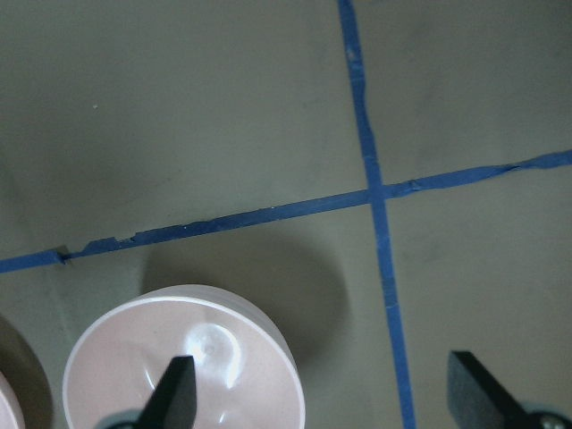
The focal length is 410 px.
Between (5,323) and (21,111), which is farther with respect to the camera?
(5,323)

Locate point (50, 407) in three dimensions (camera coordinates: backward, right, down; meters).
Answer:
(-0.334, -0.196, 0.160)

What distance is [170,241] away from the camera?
0.970 feet

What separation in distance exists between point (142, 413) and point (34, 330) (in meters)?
0.264

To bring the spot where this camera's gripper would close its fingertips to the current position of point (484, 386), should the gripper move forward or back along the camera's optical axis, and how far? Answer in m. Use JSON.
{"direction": "back", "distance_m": 0.038}

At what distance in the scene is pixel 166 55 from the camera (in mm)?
265

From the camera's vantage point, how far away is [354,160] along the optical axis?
27.4 cm

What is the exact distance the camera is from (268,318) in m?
0.301

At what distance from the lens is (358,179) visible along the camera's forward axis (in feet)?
0.909

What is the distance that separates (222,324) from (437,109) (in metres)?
0.208

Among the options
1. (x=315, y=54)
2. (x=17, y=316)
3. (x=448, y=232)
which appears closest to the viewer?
(x=315, y=54)

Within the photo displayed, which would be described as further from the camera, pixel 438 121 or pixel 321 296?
pixel 321 296

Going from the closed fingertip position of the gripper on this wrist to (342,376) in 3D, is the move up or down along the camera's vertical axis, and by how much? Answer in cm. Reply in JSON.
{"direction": "down", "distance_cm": 6.5}

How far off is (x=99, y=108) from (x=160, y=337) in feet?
0.540

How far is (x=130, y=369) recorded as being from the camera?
296 mm

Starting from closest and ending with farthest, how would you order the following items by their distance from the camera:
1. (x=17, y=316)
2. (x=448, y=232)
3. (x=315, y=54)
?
(x=315, y=54)
(x=448, y=232)
(x=17, y=316)

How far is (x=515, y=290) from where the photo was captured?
28.9cm

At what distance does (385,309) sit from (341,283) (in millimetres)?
37

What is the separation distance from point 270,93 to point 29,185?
18.3cm

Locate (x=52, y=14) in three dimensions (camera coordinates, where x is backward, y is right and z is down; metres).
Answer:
(-0.263, -0.153, -0.126)

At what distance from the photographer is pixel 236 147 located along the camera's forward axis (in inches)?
10.89

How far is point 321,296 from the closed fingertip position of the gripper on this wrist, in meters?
0.140

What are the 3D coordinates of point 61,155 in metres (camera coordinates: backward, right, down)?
(-0.285, -0.159, -0.039)

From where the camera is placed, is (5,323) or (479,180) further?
(5,323)

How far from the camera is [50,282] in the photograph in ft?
1.013

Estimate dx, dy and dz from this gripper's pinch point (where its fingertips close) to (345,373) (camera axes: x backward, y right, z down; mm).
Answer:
(-153, 30, 62)

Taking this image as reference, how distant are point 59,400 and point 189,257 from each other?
6.66 inches
